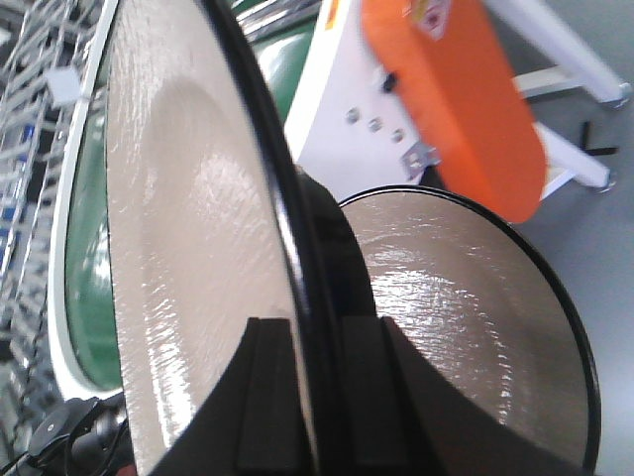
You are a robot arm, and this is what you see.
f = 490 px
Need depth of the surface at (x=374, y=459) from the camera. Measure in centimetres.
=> Roughly 7.5cm.
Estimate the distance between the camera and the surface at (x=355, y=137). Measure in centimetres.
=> Roughly 67.9cm.
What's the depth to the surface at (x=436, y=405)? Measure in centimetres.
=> Roughly 8.2cm.
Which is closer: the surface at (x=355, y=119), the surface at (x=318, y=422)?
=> The surface at (x=318, y=422).
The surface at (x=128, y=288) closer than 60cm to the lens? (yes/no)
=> Yes.
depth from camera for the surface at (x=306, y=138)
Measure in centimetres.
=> Roughly 68.0cm.
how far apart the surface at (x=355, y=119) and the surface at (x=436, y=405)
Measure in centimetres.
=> Roughly 62.8cm.
